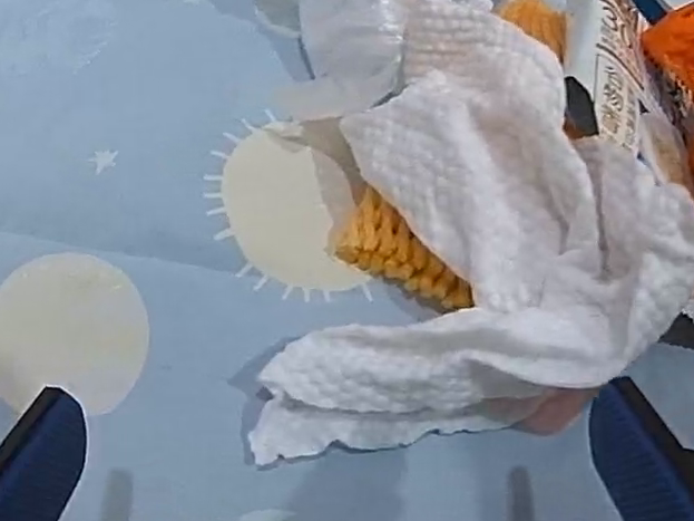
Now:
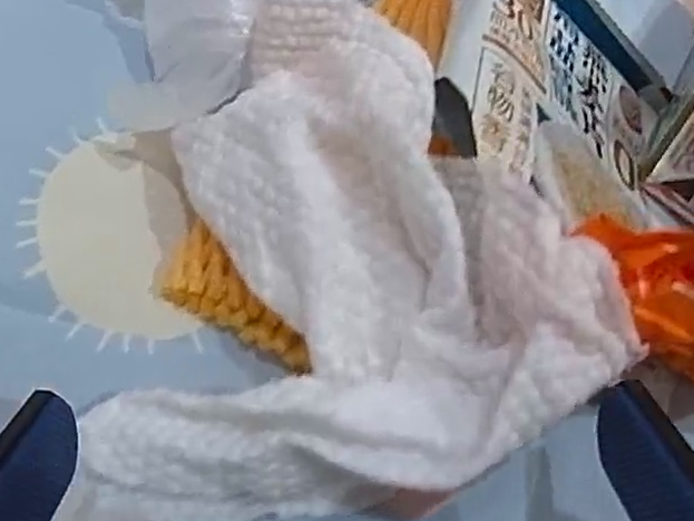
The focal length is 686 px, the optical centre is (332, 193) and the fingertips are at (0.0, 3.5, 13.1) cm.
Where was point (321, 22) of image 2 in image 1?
[467, 32]
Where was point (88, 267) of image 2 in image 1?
[269, 232]
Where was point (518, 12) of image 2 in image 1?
[620, 26]
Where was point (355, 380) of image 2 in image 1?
[510, 311]
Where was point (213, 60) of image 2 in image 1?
[371, 62]
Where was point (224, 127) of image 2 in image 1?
[393, 115]
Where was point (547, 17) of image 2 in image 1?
[641, 30]
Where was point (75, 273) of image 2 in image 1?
[258, 237]
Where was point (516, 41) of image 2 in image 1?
[620, 49]
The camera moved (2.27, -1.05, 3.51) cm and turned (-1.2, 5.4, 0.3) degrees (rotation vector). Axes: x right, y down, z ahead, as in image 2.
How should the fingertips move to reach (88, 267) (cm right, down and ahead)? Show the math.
Match in image 1: (269, 232)
Lens distortion: too large to triangulate
Depth by eye ≈ 15.8 cm
Right of the camera ≈ -5.9 cm
Down from the camera ≈ 1.8 cm
Offset = (right, down, depth) - fingertips = (-5.9, 1.8, 15.8) - (0.0, 3.5, 13.1) = (-5.9, -1.7, 2.7) cm
Between the fingers? no
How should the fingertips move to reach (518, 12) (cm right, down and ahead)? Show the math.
Match in image 1: (620, 26)
Lens distortion: too large to triangulate
Depth by eye ≈ 15.8 cm
Right of the camera ≈ 4.5 cm
Down from the camera ≈ -4.4 cm
Offset = (right, down, depth) - fingertips = (4.5, -4.4, 15.8) - (0.0, 3.5, 13.1) = (4.5, -7.9, 2.7) cm
Between the fingers? no
